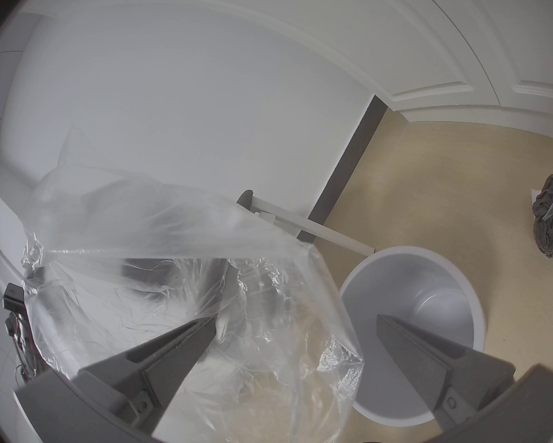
In terms of distance to the camera, between the spot at (387, 87) and the spot at (423, 282) the larger belongs to the spot at (387, 87).
The picture puts the spot at (425, 217) at a depth of 14.9 inches.
Relative to the spot at (418, 110), the spot at (377, 180) is further back by 8.1 inches.
Looking through the camera, the spot at (386, 228) is about 19.8 inches away.
